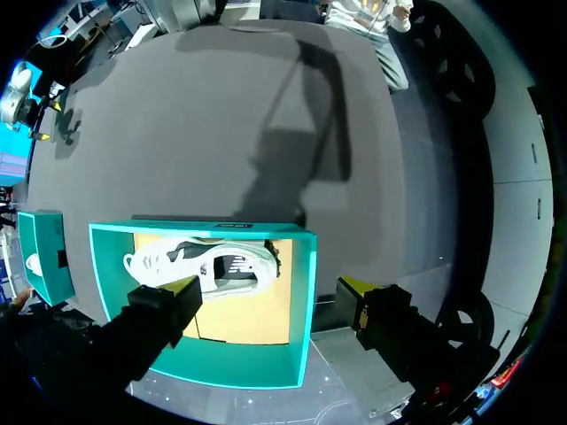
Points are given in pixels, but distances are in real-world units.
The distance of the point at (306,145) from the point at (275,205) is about 138 millimetres.
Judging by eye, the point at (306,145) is 362 millimetres from the camera.
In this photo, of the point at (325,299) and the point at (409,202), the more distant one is the point at (409,202).
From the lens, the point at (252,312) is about 356 millimetres away.
